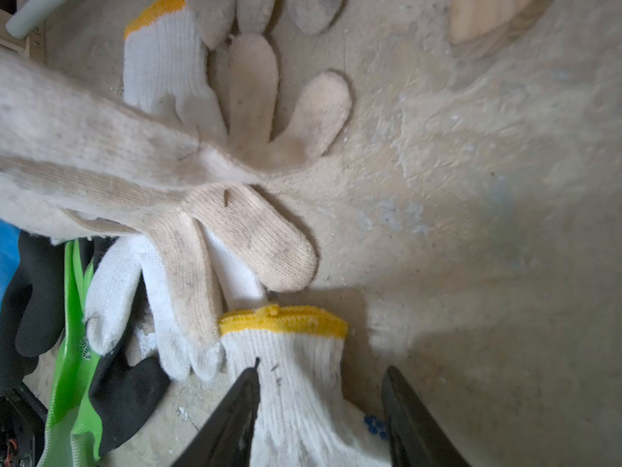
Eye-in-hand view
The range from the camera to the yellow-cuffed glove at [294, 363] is 4 in.
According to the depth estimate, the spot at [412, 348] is 4 in from the camera.
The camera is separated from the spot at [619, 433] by 3 in.
